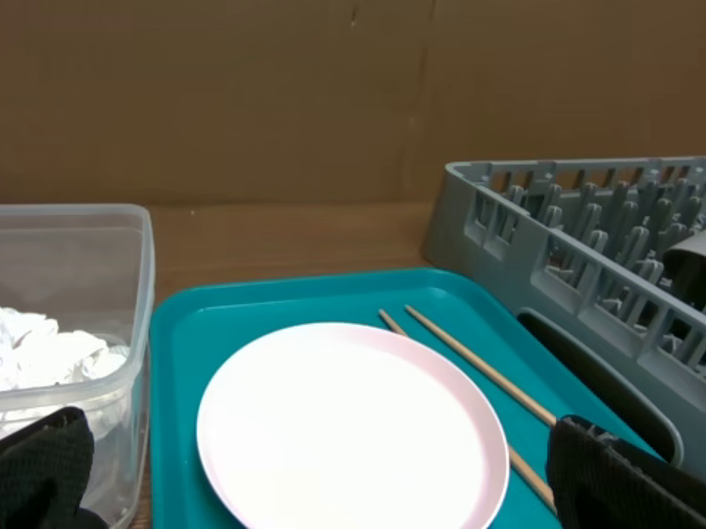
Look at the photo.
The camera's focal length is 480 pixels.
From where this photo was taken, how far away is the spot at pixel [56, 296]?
33.8 cm
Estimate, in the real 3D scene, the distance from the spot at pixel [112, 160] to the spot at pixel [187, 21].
17.9 cm
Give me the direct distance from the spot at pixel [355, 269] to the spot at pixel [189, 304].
18.0 cm
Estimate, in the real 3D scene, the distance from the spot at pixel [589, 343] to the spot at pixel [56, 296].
39.9 cm
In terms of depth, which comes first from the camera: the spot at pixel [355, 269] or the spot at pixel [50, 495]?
the spot at pixel [50, 495]
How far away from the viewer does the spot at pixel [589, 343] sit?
36.9 cm
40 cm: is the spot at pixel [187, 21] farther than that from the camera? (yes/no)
yes
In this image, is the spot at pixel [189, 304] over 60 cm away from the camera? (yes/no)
no
